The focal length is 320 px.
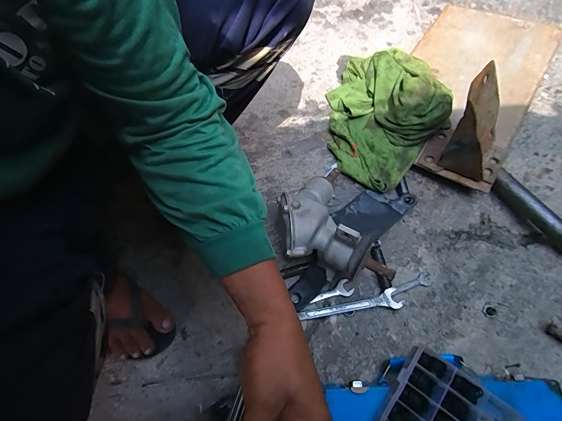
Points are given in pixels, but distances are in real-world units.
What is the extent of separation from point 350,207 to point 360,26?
524 mm

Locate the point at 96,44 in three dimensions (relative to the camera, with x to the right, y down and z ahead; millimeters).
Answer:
(-128, -116, 219)

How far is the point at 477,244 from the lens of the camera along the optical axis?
57.1 cm

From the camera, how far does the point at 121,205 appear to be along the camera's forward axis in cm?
58.1

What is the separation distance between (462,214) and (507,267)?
4.51 inches

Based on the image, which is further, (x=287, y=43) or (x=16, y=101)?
(x=287, y=43)

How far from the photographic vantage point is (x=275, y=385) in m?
0.254

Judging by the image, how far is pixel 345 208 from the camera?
587 mm

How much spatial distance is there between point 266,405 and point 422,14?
968 mm

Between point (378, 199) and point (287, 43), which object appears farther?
point (378, 199)

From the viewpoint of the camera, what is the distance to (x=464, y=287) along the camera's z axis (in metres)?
0.530

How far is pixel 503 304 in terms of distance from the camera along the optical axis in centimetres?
51.1

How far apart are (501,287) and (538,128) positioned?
40.2cm

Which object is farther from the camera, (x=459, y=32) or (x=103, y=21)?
(x=459, y=32)

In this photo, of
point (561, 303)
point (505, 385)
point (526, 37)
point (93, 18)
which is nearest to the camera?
point (93, 18)

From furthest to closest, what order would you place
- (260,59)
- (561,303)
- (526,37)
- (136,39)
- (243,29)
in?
(526,37), (561,303), (260,59), (243,29), (136,39)

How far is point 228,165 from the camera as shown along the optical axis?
312 millimetres

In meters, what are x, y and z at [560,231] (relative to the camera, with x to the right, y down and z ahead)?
(0.465, 0.034, 0.543)

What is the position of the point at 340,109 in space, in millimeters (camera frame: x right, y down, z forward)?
(127, -217, 693)

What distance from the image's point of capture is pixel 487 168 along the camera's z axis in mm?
594

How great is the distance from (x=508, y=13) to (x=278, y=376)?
1057 millimetres

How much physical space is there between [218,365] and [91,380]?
0.308m

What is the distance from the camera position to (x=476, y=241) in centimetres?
57.7
